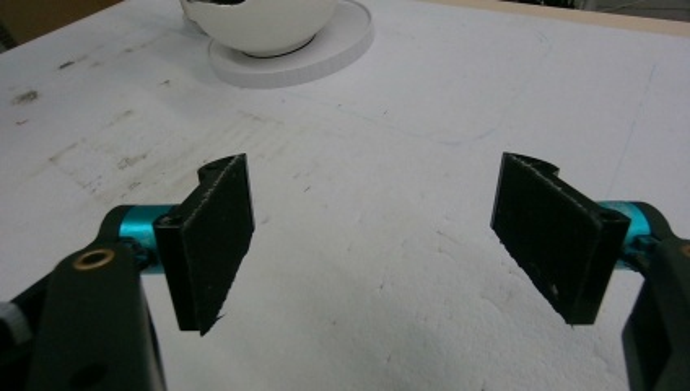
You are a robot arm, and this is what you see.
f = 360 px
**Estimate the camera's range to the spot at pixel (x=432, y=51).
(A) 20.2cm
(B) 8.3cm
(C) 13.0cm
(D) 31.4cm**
D

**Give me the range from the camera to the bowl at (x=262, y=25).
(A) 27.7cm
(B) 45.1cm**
A

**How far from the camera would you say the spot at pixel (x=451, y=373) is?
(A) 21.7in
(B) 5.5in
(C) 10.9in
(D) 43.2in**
B

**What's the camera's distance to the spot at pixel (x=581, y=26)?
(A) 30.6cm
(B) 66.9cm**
A

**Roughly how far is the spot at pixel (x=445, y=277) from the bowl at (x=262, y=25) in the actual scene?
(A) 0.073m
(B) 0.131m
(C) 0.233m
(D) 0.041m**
C

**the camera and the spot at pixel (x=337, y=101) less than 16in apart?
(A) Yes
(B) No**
A

